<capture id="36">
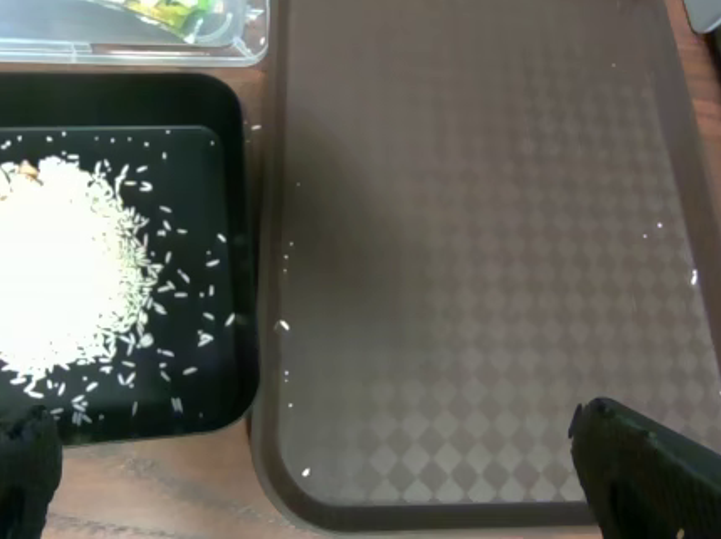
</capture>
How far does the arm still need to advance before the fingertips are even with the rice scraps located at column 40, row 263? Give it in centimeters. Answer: 17.9 cm
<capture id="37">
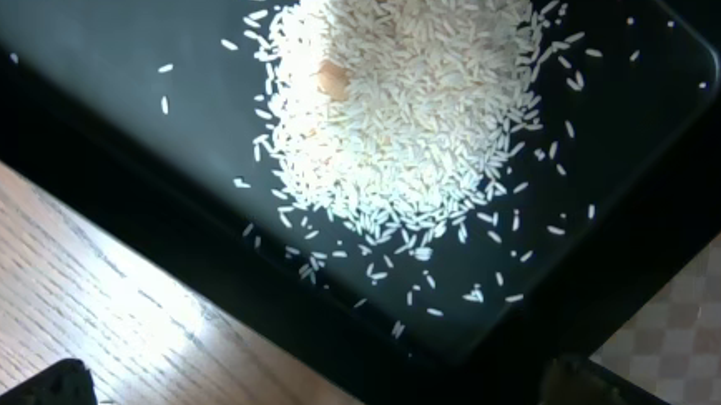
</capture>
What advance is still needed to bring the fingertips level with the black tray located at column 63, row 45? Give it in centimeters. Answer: 13.5 cm
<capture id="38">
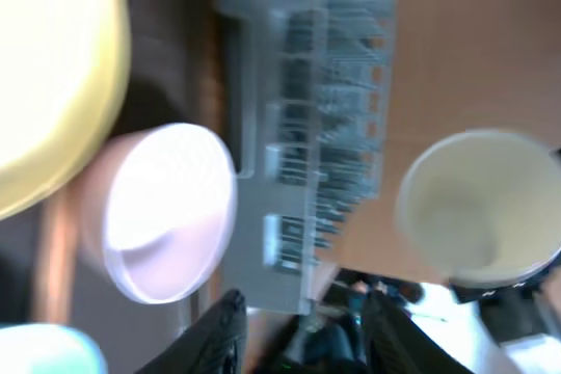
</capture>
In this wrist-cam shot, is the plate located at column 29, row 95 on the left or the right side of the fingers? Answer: Left
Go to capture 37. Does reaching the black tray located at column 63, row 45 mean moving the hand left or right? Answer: Left
